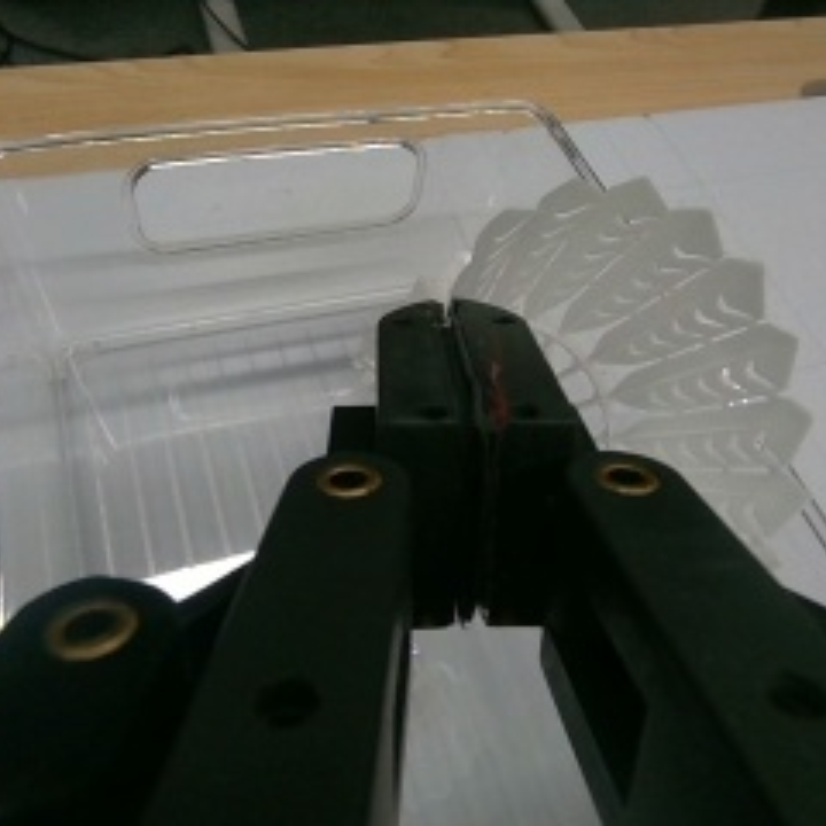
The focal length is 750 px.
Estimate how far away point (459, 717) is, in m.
0.20
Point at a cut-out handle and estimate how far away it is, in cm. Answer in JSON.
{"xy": [273, 194], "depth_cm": 29.3}
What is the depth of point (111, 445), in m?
0.22
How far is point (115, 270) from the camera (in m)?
0.26
